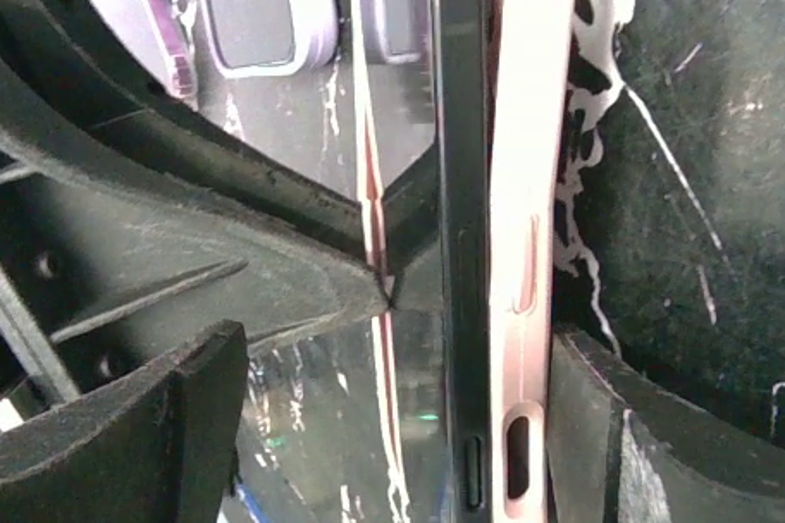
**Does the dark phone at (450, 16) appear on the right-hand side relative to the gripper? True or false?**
True.

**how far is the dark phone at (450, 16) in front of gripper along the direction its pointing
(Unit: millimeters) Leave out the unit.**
14

